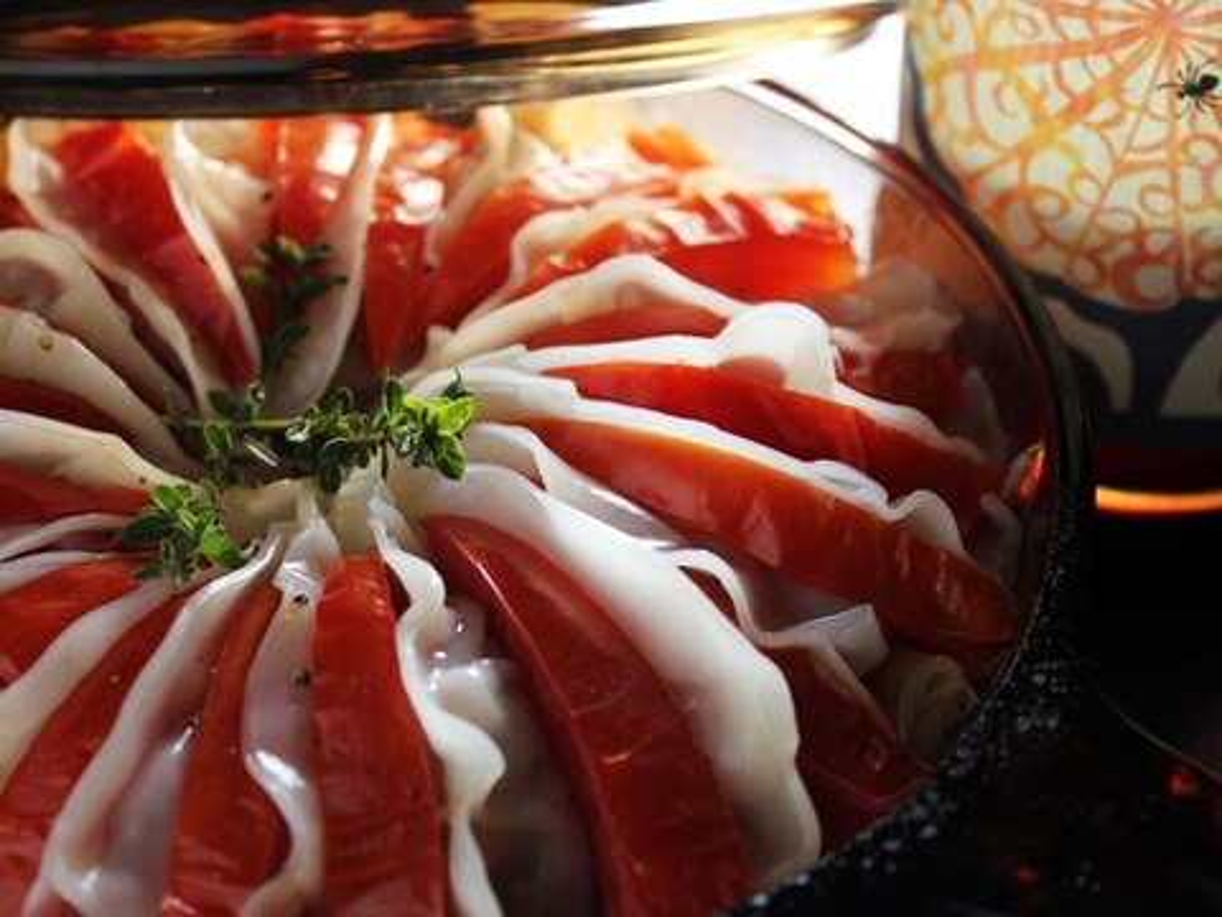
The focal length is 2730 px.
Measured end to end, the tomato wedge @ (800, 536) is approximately 6.9 centimeters.
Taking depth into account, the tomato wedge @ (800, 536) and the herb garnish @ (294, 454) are 7.2 centimeters apart.
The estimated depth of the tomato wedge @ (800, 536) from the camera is 35.9 centimeters.
